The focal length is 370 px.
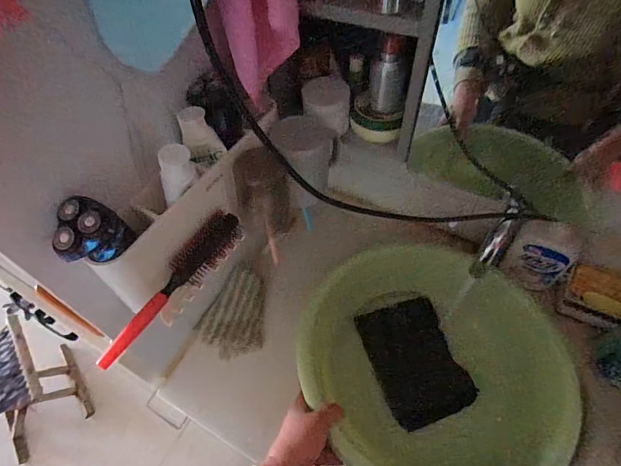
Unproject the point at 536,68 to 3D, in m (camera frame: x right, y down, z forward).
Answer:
(0.438, -0.319, 0.726)

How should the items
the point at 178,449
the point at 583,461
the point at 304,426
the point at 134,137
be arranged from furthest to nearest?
the point at 178,449, the point at 583,461, the point at 304,426, the point at 134,137

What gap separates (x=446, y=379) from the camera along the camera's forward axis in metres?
0.581

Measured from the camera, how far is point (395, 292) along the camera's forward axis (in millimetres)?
679

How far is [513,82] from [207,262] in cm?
70.6

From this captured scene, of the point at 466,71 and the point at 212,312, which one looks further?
the point at 466,71

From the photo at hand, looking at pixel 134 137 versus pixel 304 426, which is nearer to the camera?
pixel 134 137

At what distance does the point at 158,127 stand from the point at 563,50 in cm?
72.8

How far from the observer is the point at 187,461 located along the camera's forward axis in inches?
51.13

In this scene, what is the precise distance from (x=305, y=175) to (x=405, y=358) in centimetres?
34.0

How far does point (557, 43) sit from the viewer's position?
68.8 centimetres

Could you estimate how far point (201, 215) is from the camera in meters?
0.432

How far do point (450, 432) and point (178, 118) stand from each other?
53.7 centimetres

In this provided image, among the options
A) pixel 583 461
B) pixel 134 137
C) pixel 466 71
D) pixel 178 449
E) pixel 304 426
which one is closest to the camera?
pixel 134 137

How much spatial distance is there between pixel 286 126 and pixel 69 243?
31.3cm

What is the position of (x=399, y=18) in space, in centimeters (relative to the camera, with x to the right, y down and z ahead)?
(9.4, -22.6, 39.3)

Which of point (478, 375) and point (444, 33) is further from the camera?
point (444, 33)

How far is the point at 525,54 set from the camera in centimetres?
72.6

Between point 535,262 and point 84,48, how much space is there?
26.39 inches

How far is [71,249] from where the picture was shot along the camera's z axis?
0.315 metres

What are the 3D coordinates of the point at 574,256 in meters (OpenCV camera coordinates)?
(0.429, 0.039, 0.608)

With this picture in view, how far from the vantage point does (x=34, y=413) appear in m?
1.312

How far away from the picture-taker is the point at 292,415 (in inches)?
17.84
